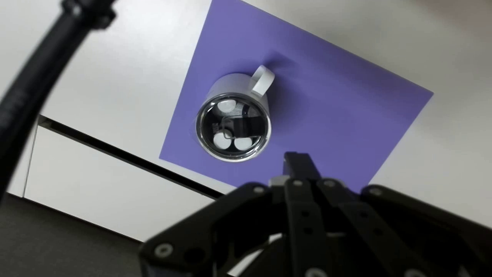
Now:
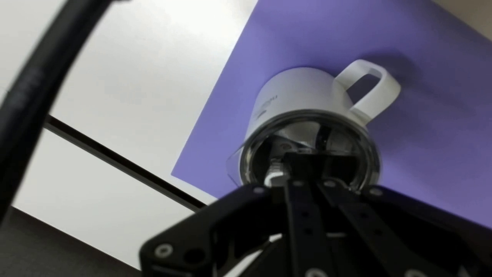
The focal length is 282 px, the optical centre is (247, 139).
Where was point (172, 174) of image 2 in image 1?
[160, 157]
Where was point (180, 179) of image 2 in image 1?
[165, 160]
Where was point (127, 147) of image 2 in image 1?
[126, 141]
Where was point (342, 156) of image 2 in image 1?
[250, 115]
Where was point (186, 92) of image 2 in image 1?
[163, 97]
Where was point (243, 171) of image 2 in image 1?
[199, 131]
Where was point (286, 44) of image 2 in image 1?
[221, 59]
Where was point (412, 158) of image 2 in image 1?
[314, 122]
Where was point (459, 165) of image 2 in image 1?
[343, 122]
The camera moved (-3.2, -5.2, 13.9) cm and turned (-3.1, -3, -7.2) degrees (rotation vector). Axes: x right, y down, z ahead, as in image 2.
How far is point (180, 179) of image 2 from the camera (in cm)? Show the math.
In image 1: (165, 160)
Lens distortion: small
Without the rotation = (165, 160) rotated by (3.1, 3, 7.2) degrees = (180, 135)
Shift in y = 135 - 179 = -44 px
Pixels from centre = 135 - 139 = -4 px
Depth = (focal length * move down - pixels from centre * move ahead) / shift = (282 * (-5.2) - (-4) * 13.9) / (-44) = (-1466.4 - (-55.6)) / (-44) = -1410.8 / (-44) = 32.1 cm
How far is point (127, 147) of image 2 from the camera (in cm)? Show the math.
In image 1: (126, 141)
Lens distortion: small
Without the rotation = (126, 141) rotated by (3.1, 3, 7.2) degrees = (144, 112)
Shift in y = 112 - 147 = -35 px
Pixels from centre = 112 - 139 = -27 px
Depth = (focal length * move down - pixels from centre * move ahead) / shift = (282 * (-5.2) - (-27) * 13.9) / (-35) = (-1466.4 - (-375.3)) / (-35) = -1091.1 / (-35) = 31.2 cm
